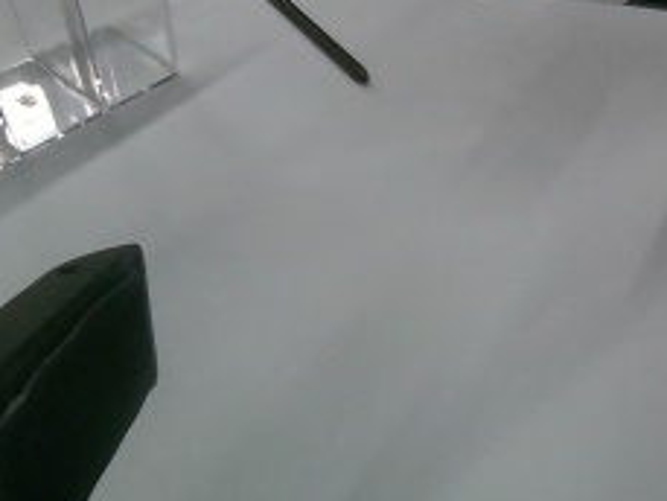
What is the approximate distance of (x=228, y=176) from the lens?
0.263m

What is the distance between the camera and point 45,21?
0.769 ft

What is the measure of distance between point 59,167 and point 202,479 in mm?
144

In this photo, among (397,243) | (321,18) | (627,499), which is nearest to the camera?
(627,499)

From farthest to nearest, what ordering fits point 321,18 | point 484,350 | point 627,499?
point 321,18 → point 484,350 → point 627,499

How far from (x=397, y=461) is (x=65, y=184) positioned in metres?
0.167

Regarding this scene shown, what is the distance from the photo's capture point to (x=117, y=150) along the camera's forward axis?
0.269 meters

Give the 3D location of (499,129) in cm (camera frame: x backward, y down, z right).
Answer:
(-28.9, -5.7, 7.8)

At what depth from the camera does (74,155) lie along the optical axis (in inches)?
10.49

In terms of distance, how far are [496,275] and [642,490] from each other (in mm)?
87

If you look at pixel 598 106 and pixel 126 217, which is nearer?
pixel 126 217

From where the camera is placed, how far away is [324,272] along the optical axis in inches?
9.24

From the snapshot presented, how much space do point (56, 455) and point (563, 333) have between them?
18.8 centimetres

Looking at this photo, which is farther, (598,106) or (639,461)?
(598,106)

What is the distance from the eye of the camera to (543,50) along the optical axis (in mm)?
332

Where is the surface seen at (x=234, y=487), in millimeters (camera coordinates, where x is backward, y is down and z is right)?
(-186, 68, -28)

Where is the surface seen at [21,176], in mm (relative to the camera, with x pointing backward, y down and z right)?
(-258, -30, -123)

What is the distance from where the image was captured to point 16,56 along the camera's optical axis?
234mm

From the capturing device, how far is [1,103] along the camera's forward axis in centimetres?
24.0

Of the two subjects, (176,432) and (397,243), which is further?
(397,243)

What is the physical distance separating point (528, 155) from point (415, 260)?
0.277 ft

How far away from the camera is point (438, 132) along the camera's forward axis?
0.939 feet

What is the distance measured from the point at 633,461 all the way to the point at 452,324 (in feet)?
0.235
